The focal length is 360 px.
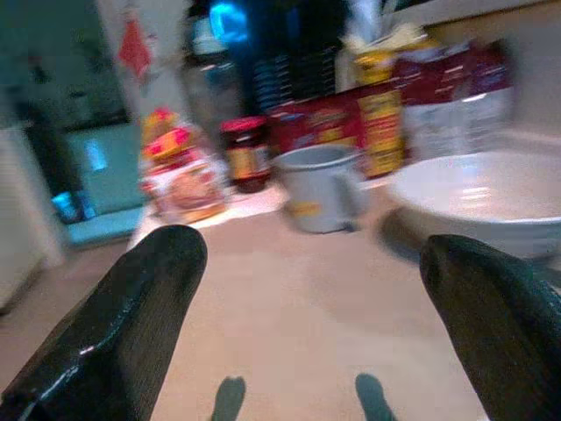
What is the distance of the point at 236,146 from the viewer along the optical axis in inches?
19.93

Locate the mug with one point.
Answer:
[319, 186]

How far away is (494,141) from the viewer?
508 millimetres

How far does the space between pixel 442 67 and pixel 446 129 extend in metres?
0.08

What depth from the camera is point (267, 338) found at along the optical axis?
0.25 metres

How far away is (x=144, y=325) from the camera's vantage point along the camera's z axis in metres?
0.07

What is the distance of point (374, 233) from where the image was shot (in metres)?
0.36

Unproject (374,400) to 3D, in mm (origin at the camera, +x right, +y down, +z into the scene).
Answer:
(51, 105, 197)

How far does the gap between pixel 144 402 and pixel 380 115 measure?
46.7 centimetres

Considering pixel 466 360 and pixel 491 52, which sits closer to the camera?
pixel 466 360

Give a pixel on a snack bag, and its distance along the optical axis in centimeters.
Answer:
(184,175), 43.9 centimeters

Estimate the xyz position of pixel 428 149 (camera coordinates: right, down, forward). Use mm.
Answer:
(200, -84, 490)

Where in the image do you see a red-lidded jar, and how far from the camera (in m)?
(246,154), 0.509 m

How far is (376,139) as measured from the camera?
48.5cm

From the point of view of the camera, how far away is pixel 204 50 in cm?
50.1

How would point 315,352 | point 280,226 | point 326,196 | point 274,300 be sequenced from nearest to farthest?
point 315,352, point 274,300, point 326,196, point 280,226

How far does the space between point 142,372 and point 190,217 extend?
393 mm

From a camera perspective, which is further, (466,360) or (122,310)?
(466,360)

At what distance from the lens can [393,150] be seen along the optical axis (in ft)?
1.63

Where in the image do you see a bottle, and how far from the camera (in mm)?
(210, 83), 519 mm
